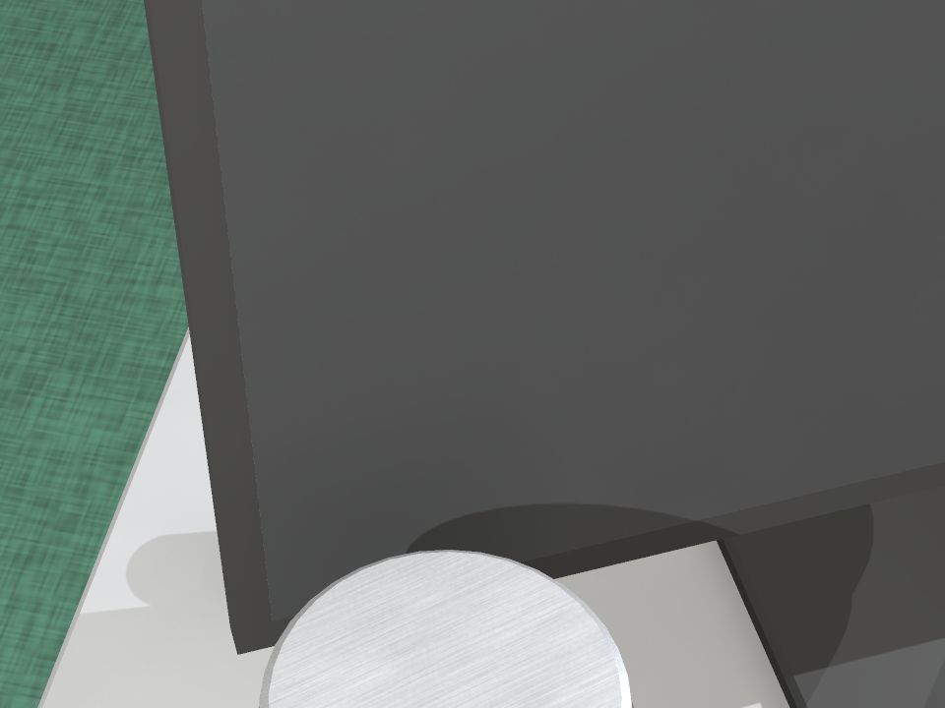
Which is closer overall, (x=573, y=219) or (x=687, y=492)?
(x=573, y=219)

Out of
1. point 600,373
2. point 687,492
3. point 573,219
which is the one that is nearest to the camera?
point 573,219

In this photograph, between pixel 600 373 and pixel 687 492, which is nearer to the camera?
pixel 600 373

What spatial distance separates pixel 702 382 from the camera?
530 mm

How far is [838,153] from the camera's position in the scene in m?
0.485

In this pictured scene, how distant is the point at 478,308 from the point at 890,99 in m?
0.093

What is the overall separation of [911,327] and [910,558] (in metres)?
0.148

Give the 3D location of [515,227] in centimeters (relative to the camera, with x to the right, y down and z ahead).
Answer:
(0.9, -2.5, 47.4)

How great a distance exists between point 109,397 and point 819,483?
55.83 inches

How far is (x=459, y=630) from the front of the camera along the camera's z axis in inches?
19.00

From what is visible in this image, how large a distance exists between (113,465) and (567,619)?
4.733ft

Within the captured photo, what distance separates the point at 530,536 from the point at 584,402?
0.047 meters

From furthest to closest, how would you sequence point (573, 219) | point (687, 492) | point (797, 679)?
1. point (797, 679)
2. point (687, 492)
3. point (573, 219)

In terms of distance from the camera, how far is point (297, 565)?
0.538 m

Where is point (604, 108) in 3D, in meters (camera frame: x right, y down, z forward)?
(0.025, -0.047, 0.456)

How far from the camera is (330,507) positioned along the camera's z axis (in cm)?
52.5

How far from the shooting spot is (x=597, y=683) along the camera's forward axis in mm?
474

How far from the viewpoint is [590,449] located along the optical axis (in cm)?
53.7

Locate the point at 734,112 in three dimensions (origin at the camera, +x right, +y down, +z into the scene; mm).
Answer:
(52, -48, 467)

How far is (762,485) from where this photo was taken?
1.860ft

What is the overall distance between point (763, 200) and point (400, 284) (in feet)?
0.254

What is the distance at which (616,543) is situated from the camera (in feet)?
1.866

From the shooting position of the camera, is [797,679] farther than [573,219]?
Yes
